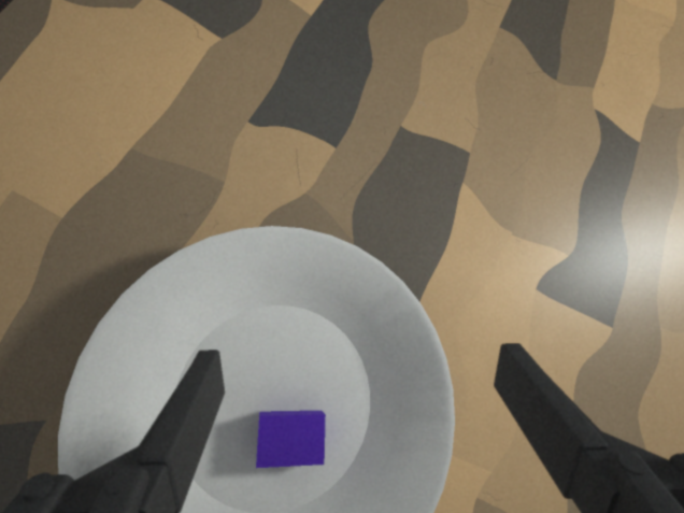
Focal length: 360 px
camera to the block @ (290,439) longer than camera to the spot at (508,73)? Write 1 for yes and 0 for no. 0
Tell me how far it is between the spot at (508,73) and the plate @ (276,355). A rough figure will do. ~243 millimeters.
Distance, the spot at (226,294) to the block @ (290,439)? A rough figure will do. ~72 millimeters.
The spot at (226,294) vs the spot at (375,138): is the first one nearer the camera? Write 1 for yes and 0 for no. 1
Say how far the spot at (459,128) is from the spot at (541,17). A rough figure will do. ~129 millimeters.
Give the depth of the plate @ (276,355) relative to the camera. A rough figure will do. ~176 millimeters.
